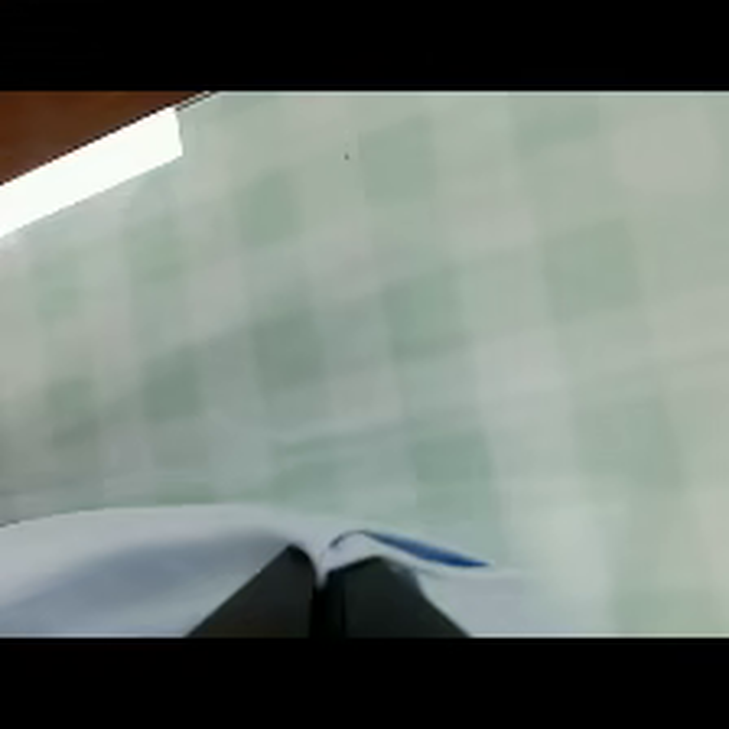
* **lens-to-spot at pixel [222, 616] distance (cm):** 14
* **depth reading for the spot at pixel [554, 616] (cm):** 34
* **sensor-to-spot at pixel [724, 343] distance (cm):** 32
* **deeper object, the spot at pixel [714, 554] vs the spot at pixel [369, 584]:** spot at pixel [714, 554]
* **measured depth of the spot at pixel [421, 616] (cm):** 14
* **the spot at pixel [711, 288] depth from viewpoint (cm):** 32
